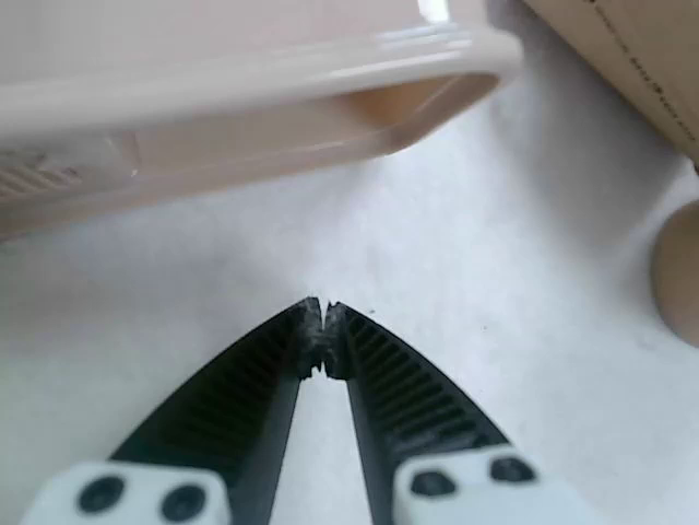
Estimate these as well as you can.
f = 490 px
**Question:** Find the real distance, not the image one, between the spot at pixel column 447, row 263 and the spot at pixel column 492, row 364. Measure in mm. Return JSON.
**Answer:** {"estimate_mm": 33}

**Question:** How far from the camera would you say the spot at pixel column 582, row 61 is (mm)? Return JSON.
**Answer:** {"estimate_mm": 158}

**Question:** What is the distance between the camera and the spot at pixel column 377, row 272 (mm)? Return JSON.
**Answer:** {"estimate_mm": 143}

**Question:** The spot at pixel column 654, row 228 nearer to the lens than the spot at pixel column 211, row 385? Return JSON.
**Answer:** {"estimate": false}

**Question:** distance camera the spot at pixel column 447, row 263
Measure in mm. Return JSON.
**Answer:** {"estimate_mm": 148}

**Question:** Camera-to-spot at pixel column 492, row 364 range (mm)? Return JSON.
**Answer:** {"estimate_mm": 149}

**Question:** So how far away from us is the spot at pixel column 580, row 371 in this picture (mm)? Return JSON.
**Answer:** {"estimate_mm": 155}

